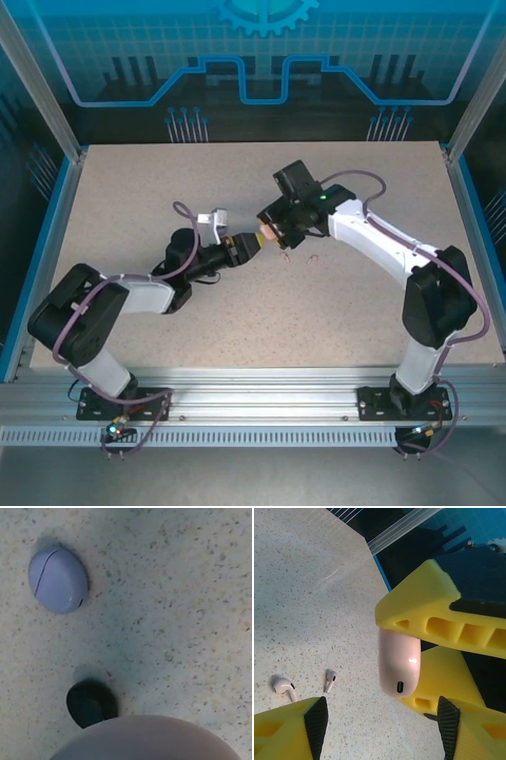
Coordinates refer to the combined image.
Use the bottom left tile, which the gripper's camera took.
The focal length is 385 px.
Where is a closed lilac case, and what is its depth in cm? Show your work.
Location: (57, 580)
Endpoints: (34, 556), (82, 604)
Size in pixels = √((82 - 34)² + (604 - 556)²) = 68 px
Actual size ≈ 4.8 cm
Depth = focal length · actual size / size in pixels = 385 · 4.8 / 68 = 27.2 cm
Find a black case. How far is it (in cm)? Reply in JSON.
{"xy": [90, 702], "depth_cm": 31.1}
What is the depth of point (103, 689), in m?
0.318
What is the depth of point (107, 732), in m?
0.081
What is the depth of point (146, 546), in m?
0.240
